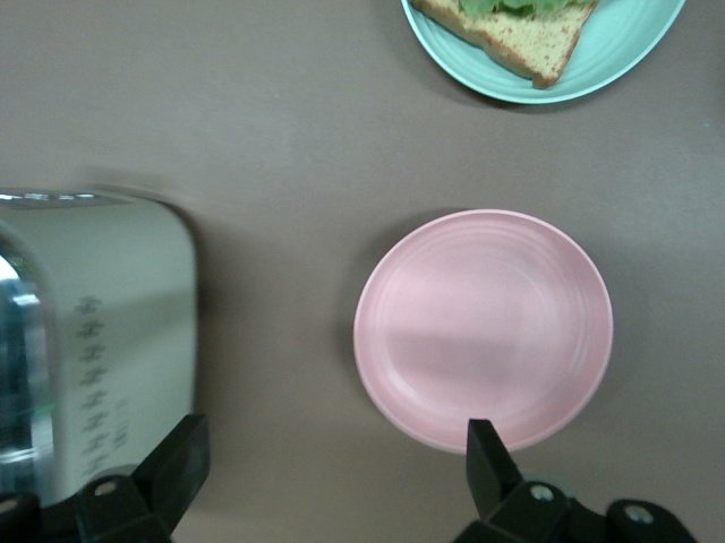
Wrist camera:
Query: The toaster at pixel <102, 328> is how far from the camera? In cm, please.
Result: I'd say 23.3 cm.
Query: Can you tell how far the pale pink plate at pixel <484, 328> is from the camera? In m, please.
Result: Maybe 0.363 m.
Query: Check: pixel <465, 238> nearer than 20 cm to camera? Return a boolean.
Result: False
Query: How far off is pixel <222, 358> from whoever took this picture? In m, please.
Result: Maybe 0.379 m.
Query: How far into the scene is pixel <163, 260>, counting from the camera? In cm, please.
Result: Estimated at 29.8 cm.
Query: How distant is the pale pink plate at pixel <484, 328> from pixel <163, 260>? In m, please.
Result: Looks like 0.250 m.
